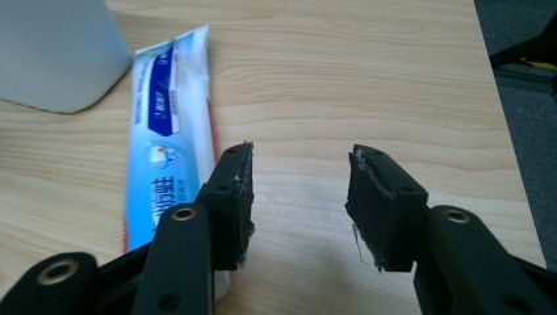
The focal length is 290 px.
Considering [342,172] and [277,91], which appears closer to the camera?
[342,172]

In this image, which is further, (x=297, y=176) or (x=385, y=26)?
(x=385, y=26)

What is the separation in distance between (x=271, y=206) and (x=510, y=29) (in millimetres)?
1518

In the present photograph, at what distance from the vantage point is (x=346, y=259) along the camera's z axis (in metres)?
0.13

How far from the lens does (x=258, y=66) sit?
20.3 centimetres

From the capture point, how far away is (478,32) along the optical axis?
0.703ft

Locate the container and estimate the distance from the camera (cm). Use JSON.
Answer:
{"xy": [55, 53], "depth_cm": 15.5}

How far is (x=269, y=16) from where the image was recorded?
0.24m

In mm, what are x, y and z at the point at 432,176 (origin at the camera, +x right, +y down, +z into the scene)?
(80, 9, 146)

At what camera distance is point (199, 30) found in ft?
0.65

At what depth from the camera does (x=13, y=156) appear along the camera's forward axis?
168 millimetres

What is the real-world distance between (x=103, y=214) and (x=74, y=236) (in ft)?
0.05

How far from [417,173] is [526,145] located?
106.1cm

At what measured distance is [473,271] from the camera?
0.05 metres

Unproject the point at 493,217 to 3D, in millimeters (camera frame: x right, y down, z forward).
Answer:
(102, 28, 133)

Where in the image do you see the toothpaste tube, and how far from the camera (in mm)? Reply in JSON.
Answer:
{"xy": [167, 143], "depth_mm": 126}

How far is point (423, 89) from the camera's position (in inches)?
7.15

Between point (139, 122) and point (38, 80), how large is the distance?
0.256ft
